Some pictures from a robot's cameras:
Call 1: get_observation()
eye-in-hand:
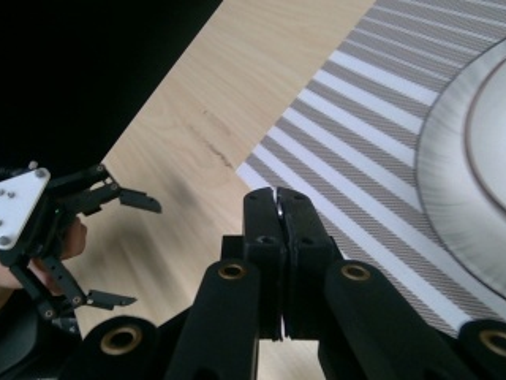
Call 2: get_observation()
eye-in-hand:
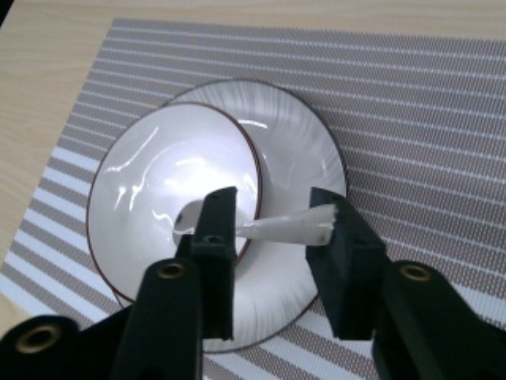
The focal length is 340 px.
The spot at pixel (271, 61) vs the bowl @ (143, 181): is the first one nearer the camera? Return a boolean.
false
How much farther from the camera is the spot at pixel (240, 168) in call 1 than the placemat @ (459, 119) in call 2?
12.5 centimetres
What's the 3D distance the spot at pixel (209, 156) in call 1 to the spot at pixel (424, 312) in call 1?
24.4 centimetres
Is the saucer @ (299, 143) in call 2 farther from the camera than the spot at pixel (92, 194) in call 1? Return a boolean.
false
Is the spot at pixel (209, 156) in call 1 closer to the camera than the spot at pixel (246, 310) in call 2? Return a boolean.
false
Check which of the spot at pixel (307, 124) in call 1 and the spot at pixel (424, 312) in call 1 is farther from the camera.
the spot at pixel (307, 124) in call 1
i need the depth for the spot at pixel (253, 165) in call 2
17.5 centimetres
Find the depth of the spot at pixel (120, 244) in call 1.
40.2 centimetres
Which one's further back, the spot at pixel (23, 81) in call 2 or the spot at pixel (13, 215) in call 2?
the spot at pixel (23, 81) in call 2
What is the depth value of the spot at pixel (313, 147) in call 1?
30.4 centimetres
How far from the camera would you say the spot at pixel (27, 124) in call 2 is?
37.1 centimetres
